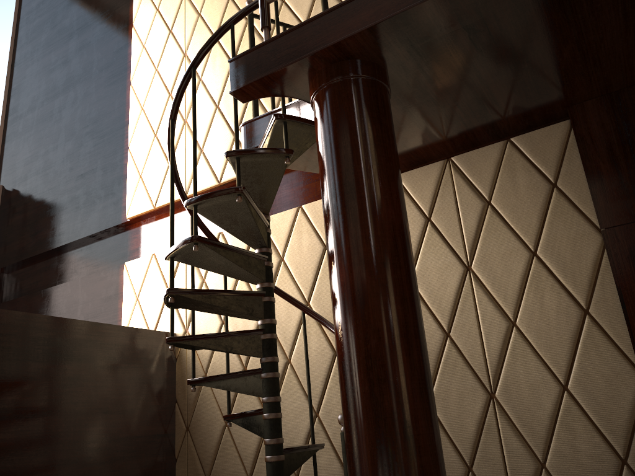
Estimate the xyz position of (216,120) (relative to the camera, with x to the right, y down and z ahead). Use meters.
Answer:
(-0.70, -0.81, 3.79)

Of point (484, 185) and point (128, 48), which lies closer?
point (484, 185)

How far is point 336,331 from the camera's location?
6.13 ft

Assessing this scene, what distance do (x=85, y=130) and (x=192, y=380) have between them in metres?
2.98

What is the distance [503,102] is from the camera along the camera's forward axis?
247cm

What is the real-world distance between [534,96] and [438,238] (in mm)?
782

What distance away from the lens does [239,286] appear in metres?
3.32

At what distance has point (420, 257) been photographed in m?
2.76

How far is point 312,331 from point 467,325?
844mm

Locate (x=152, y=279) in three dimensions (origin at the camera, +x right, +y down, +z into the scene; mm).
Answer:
(-1122, 280, 3735)

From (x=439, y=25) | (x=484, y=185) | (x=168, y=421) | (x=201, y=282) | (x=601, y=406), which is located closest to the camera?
(x=439, y=25)

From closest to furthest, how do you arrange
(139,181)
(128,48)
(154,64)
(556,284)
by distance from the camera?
(556,284) < (139,181) < (154,64) < (128,48)

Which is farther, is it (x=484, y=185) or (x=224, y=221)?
(x=484, y=185)

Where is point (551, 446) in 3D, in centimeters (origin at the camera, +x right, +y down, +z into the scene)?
(96, 85, 225)

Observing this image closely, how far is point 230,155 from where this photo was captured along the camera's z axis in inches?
88.9

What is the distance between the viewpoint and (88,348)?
2.93 m

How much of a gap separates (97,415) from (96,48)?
341 centimetres

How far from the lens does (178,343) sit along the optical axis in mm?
2452

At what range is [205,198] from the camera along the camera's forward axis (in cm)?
223

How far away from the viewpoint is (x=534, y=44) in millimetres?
2105

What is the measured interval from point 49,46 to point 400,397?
17.2ft

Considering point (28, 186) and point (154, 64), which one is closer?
point (154, 64)

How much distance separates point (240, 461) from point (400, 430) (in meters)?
1.65
